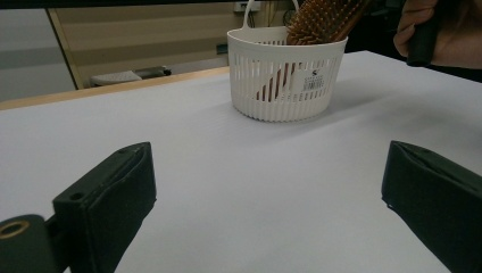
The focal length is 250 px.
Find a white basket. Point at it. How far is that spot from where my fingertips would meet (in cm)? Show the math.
Where the fingertips would meet: pixel (262, 153), depth ≈ 11.4 cm
White basket: pixel (291, 71), depth ≈ 28.6 cm
Forward = object depth - fingertip depth = 28.6 - 11.4 = 17.2 cm
Right of the fingertips ≈ 4.9 cm
Down from the fingertips ≈ -8.3 cm
Straight-line distance = √(forward² + right² + down²) = √(17.2² + 4.9² + (-8.3)²) = 19.7 cm
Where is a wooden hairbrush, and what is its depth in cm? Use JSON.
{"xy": [325, 19], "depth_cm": 33.4}
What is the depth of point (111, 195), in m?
0.064
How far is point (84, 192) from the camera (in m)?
0.058
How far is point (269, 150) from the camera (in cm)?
27.9
